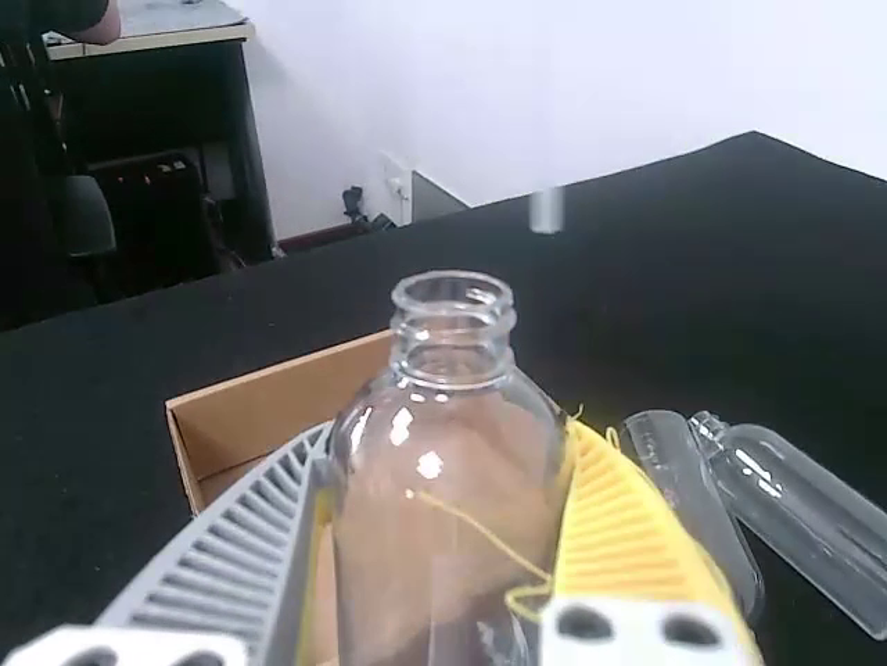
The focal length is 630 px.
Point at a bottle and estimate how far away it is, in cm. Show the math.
Pixel: (826, 530)
Opposite edges: (772, 547), (834, 476)
Apparent span = sqrt((834 - 772)^2 + (547 - 476)^2) = 94 px
Real span ≈ 4.4 cm
Distance = focal length * real span / apparent span = 630 * 4.4 / 94 = 29.5 cm
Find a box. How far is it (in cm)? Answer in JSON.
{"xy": [229, 423], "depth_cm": 29.9}
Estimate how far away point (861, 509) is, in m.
0.281
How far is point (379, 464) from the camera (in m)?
0.102
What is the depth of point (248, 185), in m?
1.820
